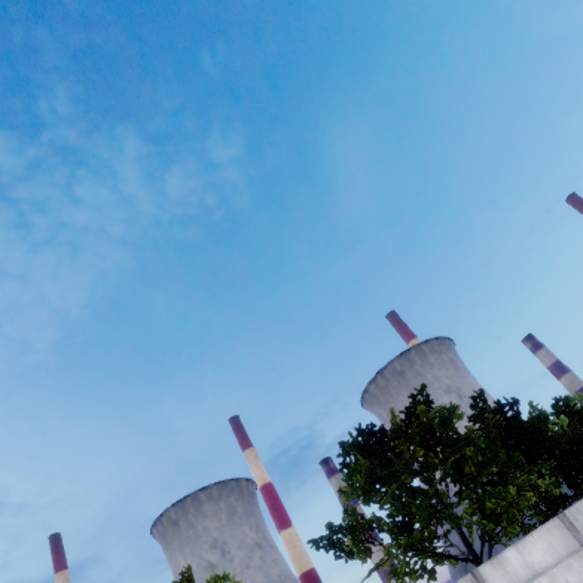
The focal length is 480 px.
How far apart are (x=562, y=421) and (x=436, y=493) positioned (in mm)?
7138

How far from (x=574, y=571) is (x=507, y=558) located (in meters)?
1.66

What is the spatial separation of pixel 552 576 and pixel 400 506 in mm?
5151

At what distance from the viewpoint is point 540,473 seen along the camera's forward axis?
740 inches

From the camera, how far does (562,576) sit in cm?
1193

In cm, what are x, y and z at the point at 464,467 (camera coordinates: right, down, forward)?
(585, 602, 1530)

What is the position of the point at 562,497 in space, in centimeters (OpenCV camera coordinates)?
(1099, 842, 1813)

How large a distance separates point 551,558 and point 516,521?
3648 mm

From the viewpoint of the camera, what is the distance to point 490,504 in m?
15.8

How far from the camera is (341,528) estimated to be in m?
17.1

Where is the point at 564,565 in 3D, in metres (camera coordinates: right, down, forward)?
(7.45, 7.54, 12.05)

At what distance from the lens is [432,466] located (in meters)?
15.1

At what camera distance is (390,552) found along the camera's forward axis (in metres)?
15.6

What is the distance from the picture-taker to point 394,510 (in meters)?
15.7

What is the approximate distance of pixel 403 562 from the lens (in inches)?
625

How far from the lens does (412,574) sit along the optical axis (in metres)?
16.0
